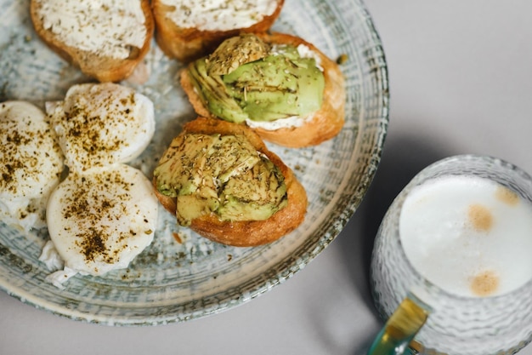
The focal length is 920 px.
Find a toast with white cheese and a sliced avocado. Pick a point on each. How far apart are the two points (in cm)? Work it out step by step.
Toast with white cheese: pixel (275, 128), depth ~ 51.8 cm
Sliced avocado: pixel (257, 82), depth ~ 50.0 cm
Offset across the image ~ 2.6 cm
Depth offset = 51.8 - 50.0 = 1.8 cm
Total distance = sqrt(offset across the image**2 + depth offset**2) = sqrt(2.6**2 + 1.8**2) = 3.2 cm
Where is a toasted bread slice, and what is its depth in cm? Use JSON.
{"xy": [316, 119], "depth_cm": 51.7}
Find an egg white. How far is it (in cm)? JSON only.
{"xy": [102, 219], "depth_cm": 51.3}
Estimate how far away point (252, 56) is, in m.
0.500
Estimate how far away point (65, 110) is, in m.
0.528
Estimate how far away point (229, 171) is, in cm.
48.9
